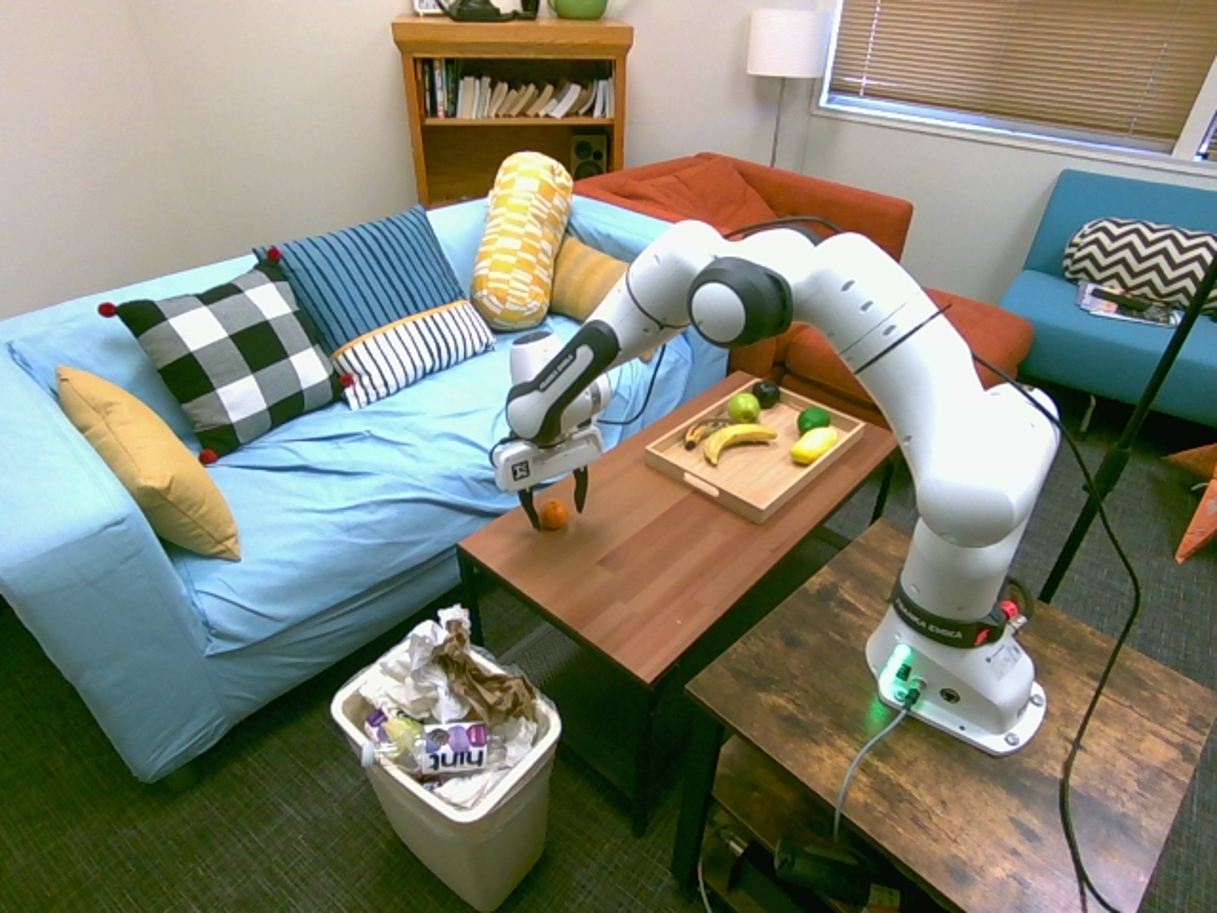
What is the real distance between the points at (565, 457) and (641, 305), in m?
0.414
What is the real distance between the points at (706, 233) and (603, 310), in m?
0.173
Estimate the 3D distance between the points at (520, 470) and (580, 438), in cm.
12.3
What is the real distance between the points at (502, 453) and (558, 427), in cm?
18.2
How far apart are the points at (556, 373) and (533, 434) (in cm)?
11.0
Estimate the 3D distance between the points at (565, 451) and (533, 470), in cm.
6.6
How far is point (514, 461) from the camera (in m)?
1.266
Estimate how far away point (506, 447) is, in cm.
126.6
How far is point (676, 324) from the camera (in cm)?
98.8
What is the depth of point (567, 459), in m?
1.320
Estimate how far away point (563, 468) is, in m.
1.323
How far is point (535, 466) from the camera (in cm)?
129.2
